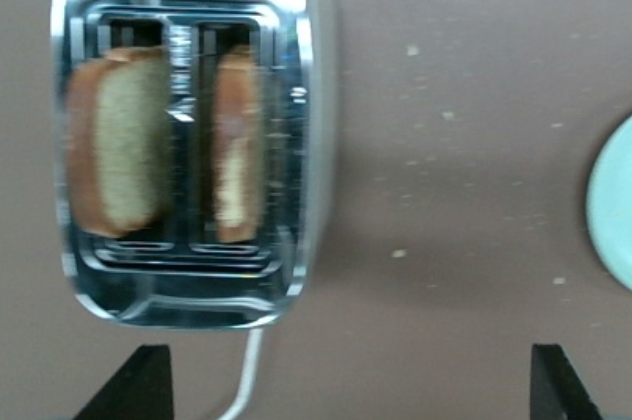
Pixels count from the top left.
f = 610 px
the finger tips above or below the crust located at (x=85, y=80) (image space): Below.
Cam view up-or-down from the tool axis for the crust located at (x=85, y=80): Up.
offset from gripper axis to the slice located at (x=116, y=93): Left 142 mm and up 66 mm.
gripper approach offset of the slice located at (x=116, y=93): 175 mm.
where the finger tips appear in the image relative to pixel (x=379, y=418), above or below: Above.
